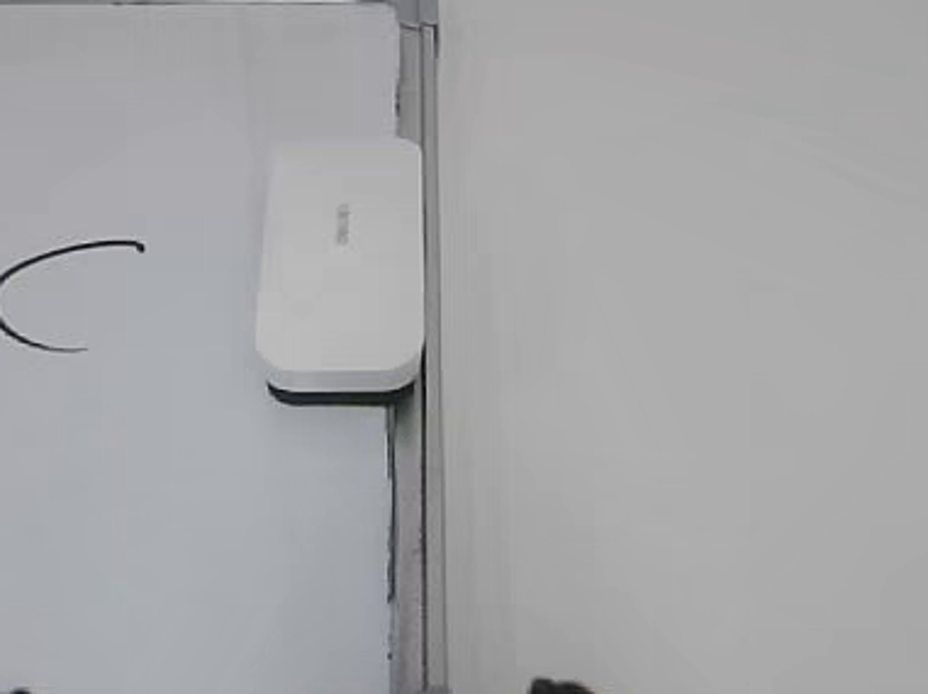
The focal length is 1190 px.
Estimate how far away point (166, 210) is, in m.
0.51
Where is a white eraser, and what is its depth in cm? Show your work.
Position in the image: (339, 303)
Edge pixels: (261, 267), (422, 267)
Size in the image = 422 - 261 = 161 px
True size: about 6.1 cm
Distance from the camera = focal length * true size / size in the image = 1190 * 6.1 / 161 = 45.1 cm
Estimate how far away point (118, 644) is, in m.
0.38
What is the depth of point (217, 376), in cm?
44.7
